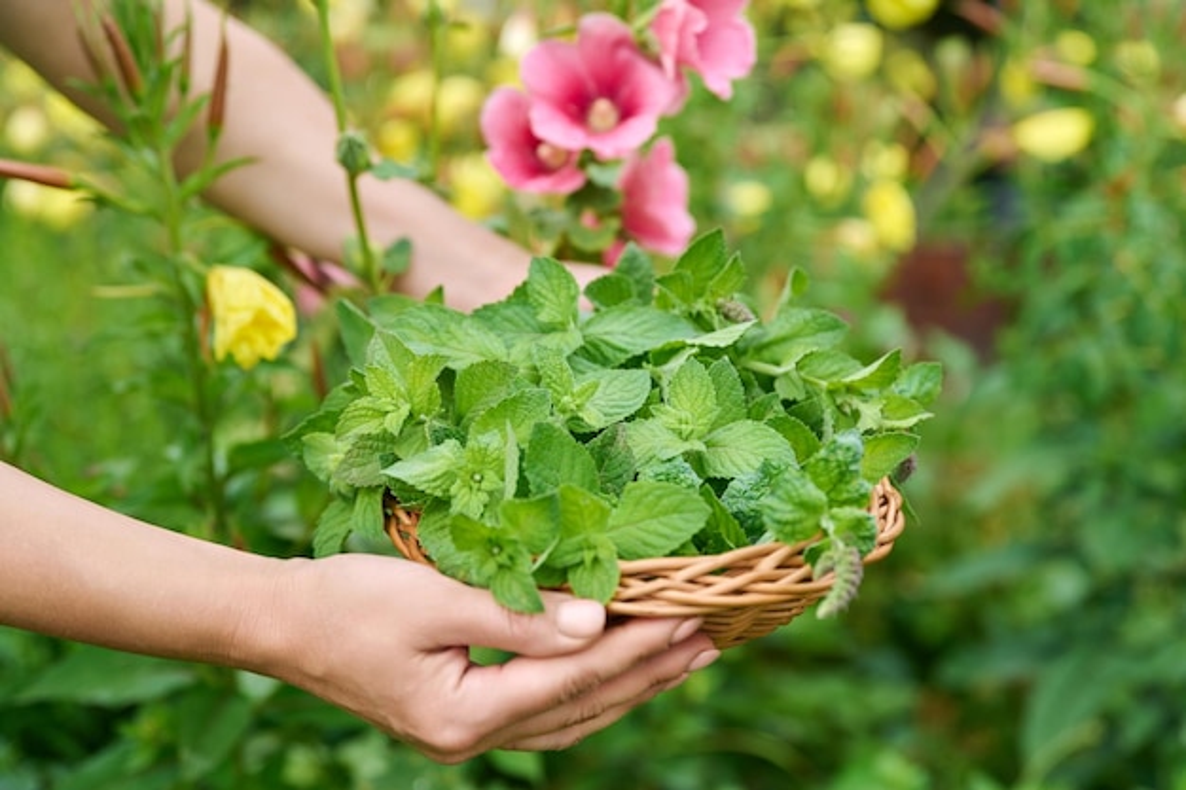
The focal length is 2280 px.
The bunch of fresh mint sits ninety centimetres from the camera.
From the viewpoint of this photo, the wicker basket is eighty-three centimetres away.
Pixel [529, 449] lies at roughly eighty-six centimetres from the camera.
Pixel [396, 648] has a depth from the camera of eighty-five centimetres.
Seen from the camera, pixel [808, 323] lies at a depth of ninety-seven centimetres.
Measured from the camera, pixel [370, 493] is ninety centimetres away.
